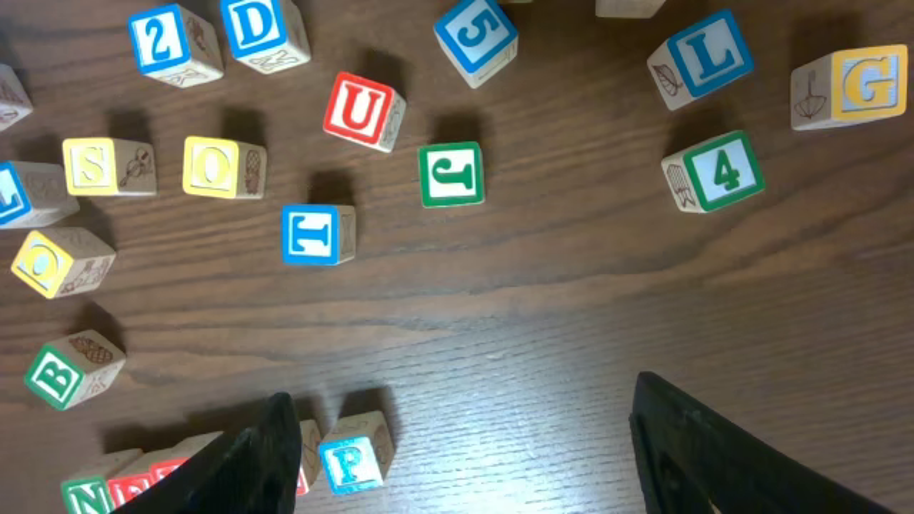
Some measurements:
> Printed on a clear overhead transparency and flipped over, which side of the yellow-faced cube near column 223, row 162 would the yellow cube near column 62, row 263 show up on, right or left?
right
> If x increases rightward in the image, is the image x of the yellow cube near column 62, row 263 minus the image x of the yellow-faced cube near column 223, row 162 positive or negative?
negative
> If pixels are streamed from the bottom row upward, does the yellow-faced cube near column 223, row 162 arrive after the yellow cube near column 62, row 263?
yes
